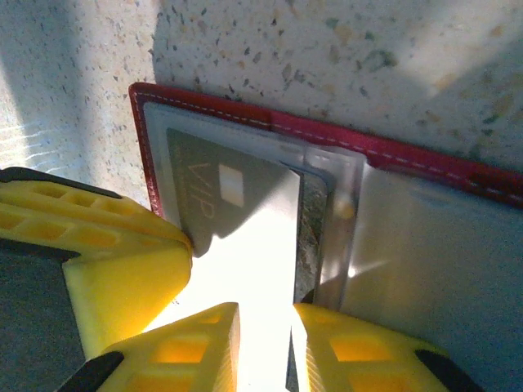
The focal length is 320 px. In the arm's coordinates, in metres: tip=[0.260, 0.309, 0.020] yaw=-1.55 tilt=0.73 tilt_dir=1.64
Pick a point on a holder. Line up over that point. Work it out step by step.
Holder: at (327, 135)
Where the gripper would land: (279, 306)
Error right in the picture ≈ 0.011 m
Error up in the picture ≈ 0.055 m
Picture right, in the arm's axes = (cos(yaw), sin(yaw)) = (cos(-1.55), sin(-1.55)) = (0.021, -1.000)
Picture up, in the arm's axes = (-sin(yaw), cos(yaw)) = (1.000, 0.021)
Move = error right × picture right + error up × picture up = 0.011 × (0.021, -1.000) + 0.055 × (1.000, 0.021) = (0.055, -0.010) m
Target = tip + move = (0.260, 0.309) + (0.055, -0.010) = (0.315, 0.299) m
Distance to move = √(0.055² + (-0.010)²) = 0.056 m
Lined up before moving (within 0.02 m)? 0.056 ≥ 0.02, so no
